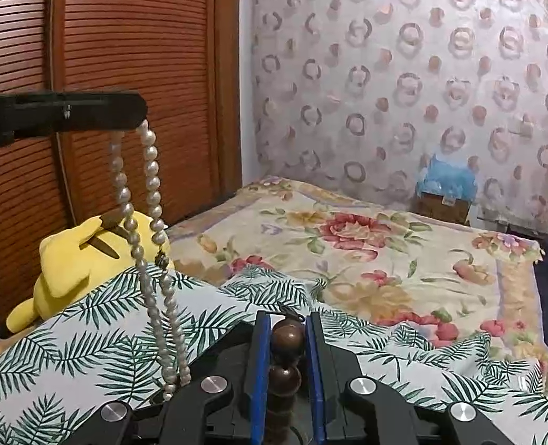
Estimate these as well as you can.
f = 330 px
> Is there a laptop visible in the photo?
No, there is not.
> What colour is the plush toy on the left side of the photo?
The plush toy is yellow.
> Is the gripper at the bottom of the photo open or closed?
The gripper is open, with a gap between its two fingers.
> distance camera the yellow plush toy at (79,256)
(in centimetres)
64.8
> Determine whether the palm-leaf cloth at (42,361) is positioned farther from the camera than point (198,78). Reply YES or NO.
NO
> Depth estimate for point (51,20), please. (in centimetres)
61.8
